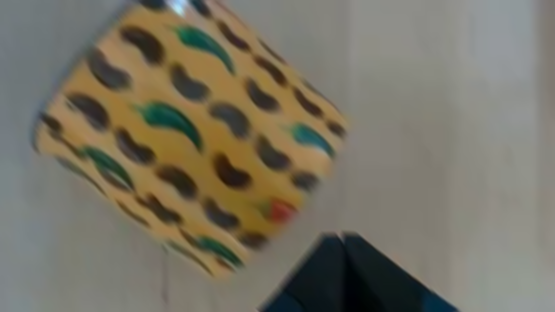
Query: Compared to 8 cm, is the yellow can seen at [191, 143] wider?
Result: No
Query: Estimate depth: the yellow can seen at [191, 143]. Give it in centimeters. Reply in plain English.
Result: Maybe 9.7 cm.
